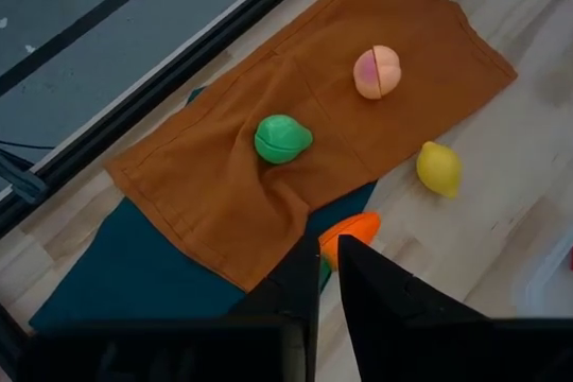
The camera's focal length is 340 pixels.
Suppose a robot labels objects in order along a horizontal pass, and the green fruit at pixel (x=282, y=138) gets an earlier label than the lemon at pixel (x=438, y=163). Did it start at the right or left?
Left
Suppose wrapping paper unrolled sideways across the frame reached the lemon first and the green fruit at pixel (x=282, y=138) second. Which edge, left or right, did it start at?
Right
